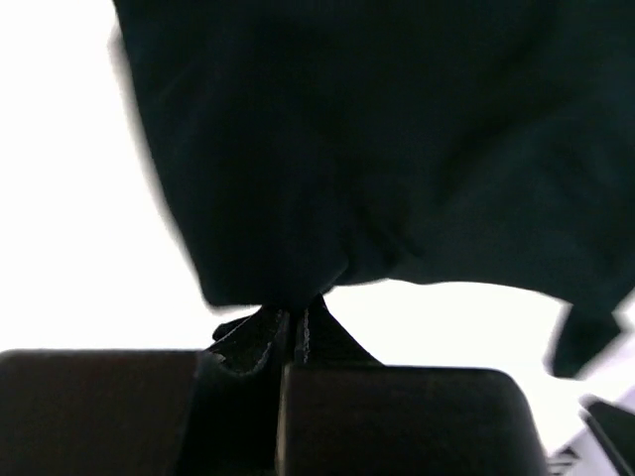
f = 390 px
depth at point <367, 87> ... 19.8 cm
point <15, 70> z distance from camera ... 15.0 cm
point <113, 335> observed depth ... 23.0 cm
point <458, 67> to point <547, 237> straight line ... 16.2 cm
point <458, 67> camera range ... 20.7 cm
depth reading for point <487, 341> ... 38.1 cm
